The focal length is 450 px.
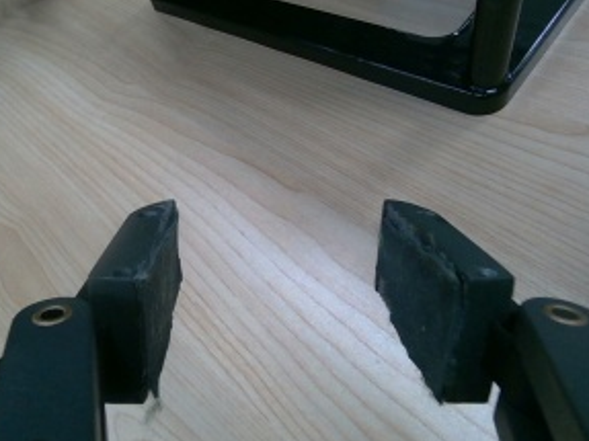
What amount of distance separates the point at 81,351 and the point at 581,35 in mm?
264

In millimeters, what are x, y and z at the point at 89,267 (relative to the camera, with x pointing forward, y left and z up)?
(221, 107, -25)

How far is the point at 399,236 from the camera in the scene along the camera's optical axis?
0.314 feet

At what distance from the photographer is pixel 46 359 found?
0.057 metres

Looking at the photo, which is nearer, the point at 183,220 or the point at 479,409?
the point at 479,409

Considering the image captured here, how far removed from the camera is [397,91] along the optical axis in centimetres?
23.8

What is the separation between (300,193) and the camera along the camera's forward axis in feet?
0.714

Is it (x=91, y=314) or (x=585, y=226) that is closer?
(x=91, y=314)

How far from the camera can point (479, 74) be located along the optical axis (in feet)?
0.679

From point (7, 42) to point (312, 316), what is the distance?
0.372m

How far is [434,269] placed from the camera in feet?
0.271

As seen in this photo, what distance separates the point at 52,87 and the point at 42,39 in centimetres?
7.3

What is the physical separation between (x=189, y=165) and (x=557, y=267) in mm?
175

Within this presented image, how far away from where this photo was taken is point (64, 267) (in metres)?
0.225

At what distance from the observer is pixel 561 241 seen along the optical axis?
0.182 metres

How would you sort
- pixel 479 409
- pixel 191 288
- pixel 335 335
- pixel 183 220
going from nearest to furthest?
pixel 479 409 < pixel 335 335 < pixel 191 288 < pixel 183 220

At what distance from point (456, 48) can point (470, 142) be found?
0.052m

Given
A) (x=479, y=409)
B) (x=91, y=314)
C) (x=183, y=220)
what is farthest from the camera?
(x=183, y=220)

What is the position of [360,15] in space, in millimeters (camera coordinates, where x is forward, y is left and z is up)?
(275, -39, 125)

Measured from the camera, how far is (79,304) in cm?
6.9

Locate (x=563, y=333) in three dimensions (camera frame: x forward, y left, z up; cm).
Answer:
(6.9, -3.8, -1.6)

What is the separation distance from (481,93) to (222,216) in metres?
0.133

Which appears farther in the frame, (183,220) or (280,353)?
(183,220)
